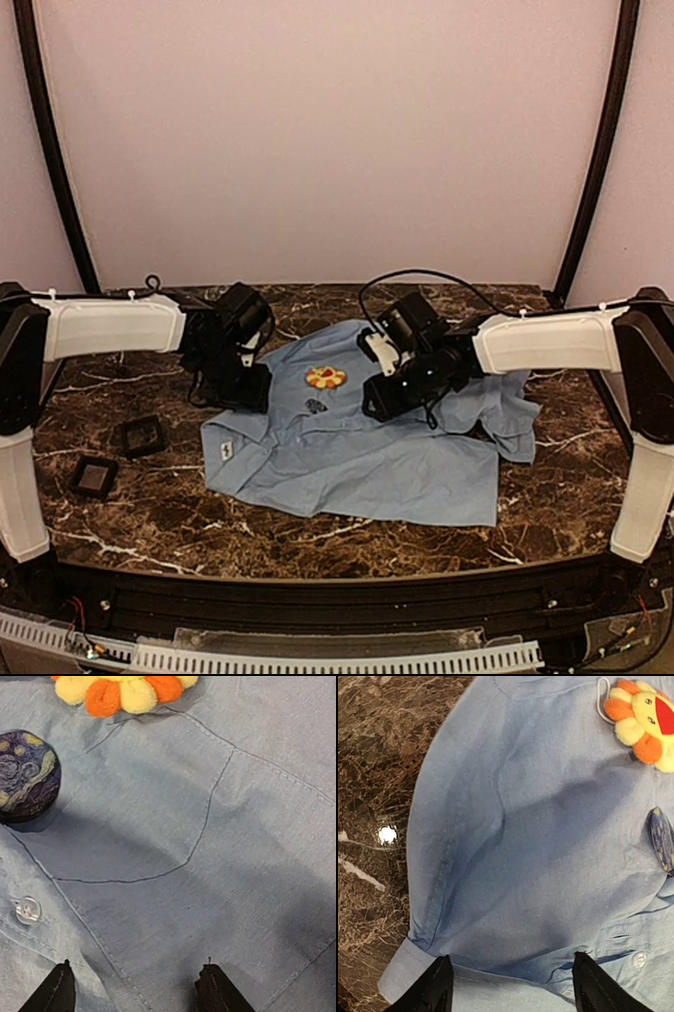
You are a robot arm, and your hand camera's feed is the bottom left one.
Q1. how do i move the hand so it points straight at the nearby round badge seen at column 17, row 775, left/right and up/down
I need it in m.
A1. 0.057 m left, 0.044 m up

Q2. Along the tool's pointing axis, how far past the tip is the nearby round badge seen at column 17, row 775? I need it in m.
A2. 0.074 m

